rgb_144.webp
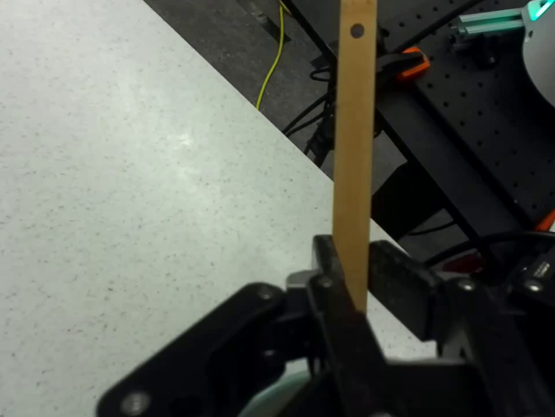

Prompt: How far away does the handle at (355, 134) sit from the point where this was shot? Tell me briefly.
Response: Maybe 16.1 cm.

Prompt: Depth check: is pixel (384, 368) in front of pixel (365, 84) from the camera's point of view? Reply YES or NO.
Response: YES

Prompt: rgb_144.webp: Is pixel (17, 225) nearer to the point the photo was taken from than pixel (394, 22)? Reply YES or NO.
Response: YES

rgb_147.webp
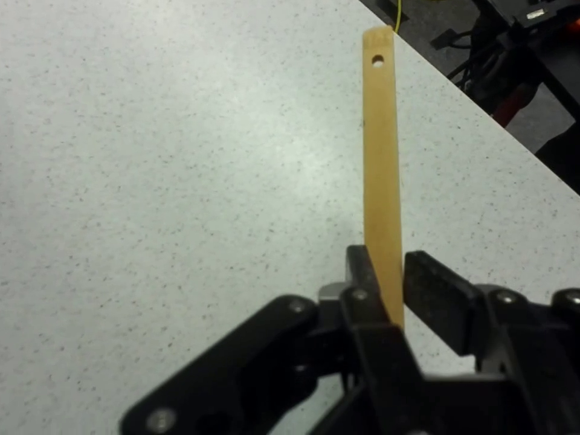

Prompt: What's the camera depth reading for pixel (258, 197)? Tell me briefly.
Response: It's about 27.4 cm away.

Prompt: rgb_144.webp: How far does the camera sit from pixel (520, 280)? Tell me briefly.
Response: It's 33.9 cm away.

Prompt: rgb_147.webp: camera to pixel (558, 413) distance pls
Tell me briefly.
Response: About 7.3 cm.

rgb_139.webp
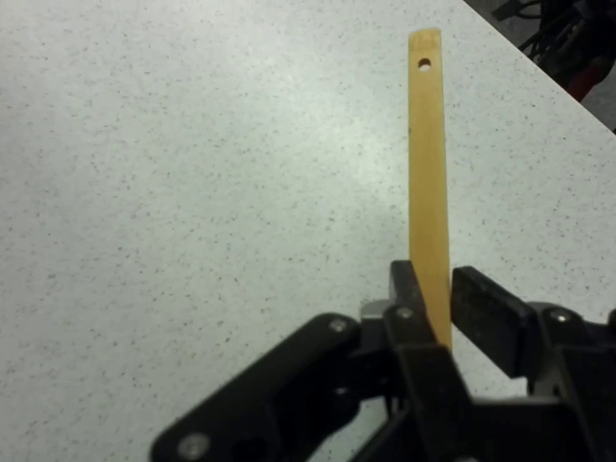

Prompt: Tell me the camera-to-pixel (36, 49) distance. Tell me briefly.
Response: About 31.4 cm.

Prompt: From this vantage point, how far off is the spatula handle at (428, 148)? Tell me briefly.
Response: That's 16.9 cm.

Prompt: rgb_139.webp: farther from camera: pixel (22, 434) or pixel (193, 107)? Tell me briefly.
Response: The farther one is pixel (193, 107).

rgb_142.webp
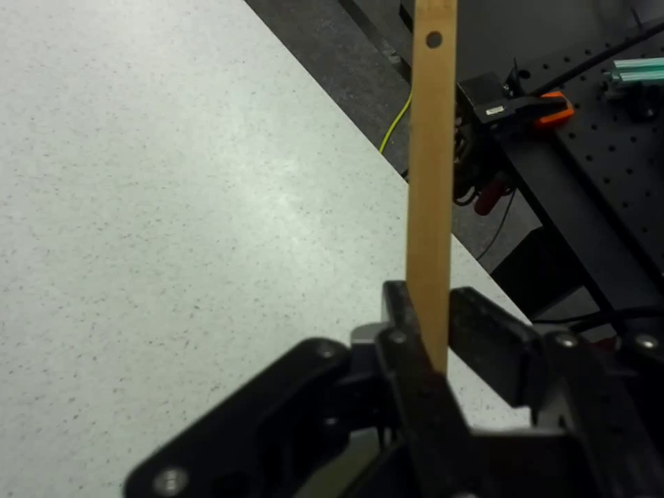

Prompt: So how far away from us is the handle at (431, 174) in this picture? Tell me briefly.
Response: The depth is 15.5 cm.

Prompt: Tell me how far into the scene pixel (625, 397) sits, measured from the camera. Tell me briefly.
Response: Estimated at 9.5 cm.

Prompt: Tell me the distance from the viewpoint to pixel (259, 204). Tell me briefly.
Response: About 33.6 cm.

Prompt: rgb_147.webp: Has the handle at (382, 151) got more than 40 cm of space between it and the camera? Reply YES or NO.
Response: NO

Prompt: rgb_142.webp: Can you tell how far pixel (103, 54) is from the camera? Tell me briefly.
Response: It's 37.7 cm away.

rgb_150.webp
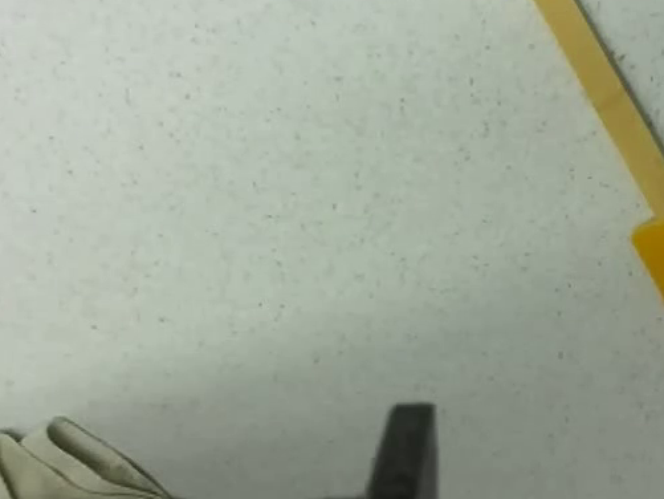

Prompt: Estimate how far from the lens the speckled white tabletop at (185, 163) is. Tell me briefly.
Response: Roughly 48.6 cm.

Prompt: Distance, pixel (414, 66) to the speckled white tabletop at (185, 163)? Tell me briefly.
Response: Somewhere around 12.5 cm.

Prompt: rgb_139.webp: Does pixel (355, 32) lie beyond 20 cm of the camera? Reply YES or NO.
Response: YES

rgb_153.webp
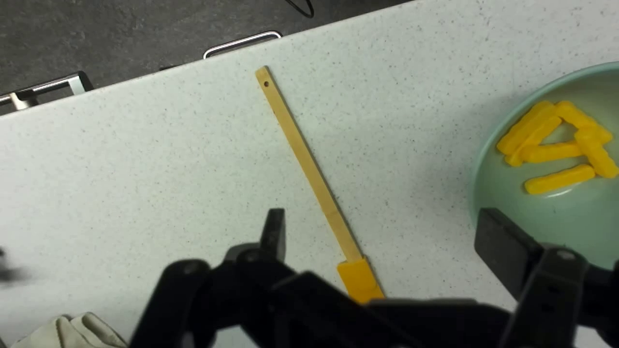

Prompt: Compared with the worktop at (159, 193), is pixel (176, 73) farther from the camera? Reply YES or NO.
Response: NO

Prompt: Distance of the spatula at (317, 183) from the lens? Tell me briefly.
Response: 36.2 cm, roughly.

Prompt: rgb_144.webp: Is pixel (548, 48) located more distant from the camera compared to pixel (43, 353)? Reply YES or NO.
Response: YES

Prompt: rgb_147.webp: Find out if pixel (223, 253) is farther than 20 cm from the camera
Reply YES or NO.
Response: YES

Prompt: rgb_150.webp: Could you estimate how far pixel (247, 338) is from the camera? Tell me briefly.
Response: It's 53.1 cm away.

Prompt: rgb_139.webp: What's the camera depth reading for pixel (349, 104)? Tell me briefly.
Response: It's about 28.4 cm away.

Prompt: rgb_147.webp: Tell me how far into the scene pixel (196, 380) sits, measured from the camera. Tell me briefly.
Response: It's roughly 9.3 cm from the lens.

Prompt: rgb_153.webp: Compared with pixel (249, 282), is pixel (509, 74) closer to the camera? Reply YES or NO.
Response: NO

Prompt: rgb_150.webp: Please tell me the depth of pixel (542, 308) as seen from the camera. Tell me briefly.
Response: Close to 47.3 cm.

